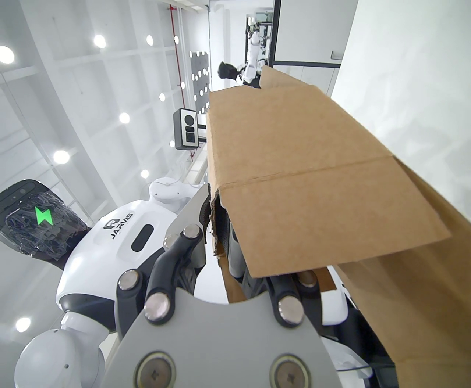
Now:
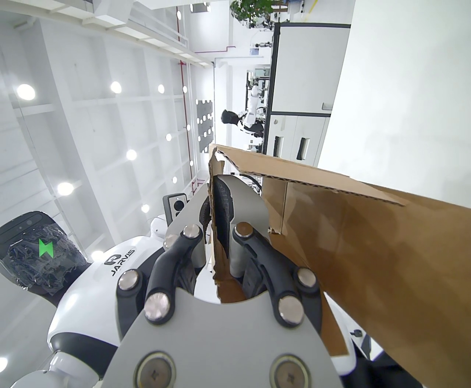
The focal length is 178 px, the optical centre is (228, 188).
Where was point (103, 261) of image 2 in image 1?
[102, 225]
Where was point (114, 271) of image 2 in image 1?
[113, 234]
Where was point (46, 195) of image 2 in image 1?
[43, 164]
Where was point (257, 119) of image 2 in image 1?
[257, 72]
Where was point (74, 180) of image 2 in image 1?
[69, 148]
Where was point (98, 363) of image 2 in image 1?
[107, 319]
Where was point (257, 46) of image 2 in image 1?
out of view
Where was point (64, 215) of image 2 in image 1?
[64, 183]
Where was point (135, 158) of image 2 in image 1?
[129, 121]
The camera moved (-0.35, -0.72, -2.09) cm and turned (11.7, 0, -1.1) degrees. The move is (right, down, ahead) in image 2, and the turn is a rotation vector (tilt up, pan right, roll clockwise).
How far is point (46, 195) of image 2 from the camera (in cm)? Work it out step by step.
Same point in image 1: (43, 164)
Lens distortion: too large to triangulate
Depth ≈ 289.2 cm
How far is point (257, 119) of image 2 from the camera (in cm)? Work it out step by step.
Same point in image 1: (257, 72)
Lens distortion: too large to triangulate
Depth ≈ 205.9 cm
